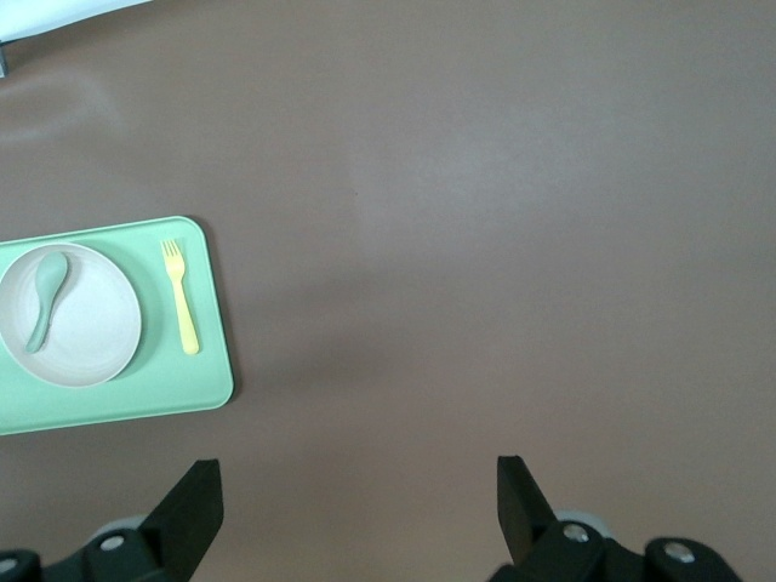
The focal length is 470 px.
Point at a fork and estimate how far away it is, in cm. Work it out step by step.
Position in the image: (181, 309)
Edge pixels: (170, 240), (194, 354)
Size in the image = √((194 − 170)² + (354 − 240)²) = 116 px
Physical size ≈ 15.7 cm
Depth = focal length × physical size ÷ size in the image = 470 × 15.7 ÷ 116 = 63.6 cm
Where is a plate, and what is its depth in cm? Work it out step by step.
Position in the image: (85, 321)
Edge pixels: (70, 244), (70, 387)
Size in the image = 387 − 244 = 143 px
Physical size ≈ 19.6 cm
Depth = focal length × physical size ÷ size in the image = 470 × 19.6 ÷ 143 = 64.4 cm
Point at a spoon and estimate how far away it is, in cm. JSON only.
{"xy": [46, 297], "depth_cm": 61.6}
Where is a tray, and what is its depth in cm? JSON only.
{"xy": [212, 352], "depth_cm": 64.1}
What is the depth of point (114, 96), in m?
0.600
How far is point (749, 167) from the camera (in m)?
0.584
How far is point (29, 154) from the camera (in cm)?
61.5
